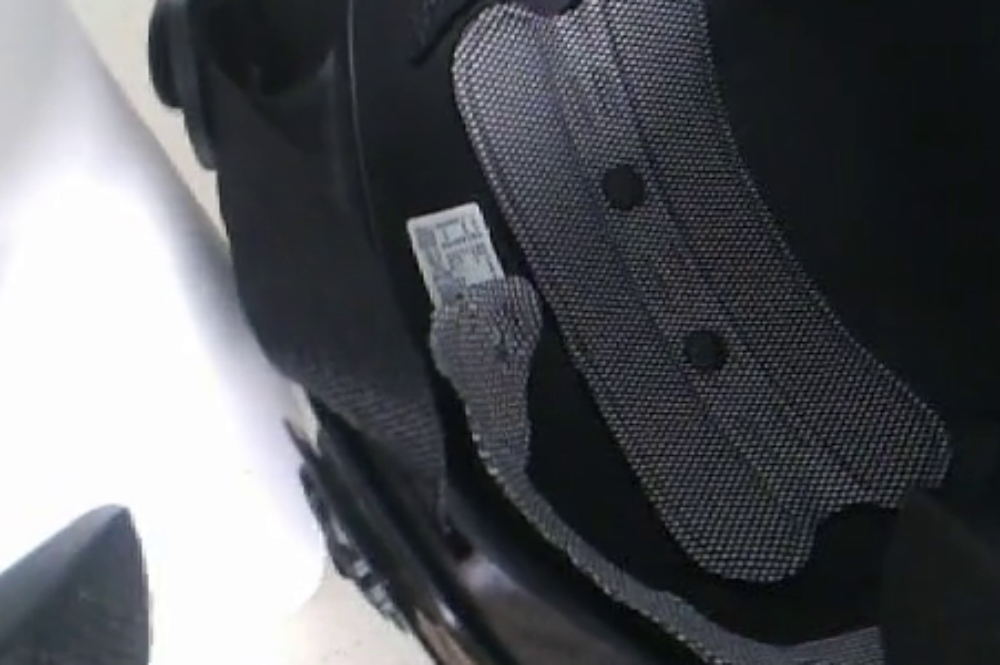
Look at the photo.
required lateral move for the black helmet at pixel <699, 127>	Right.
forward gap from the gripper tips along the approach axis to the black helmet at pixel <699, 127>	0.20 metres.
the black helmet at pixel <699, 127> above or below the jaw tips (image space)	Above.
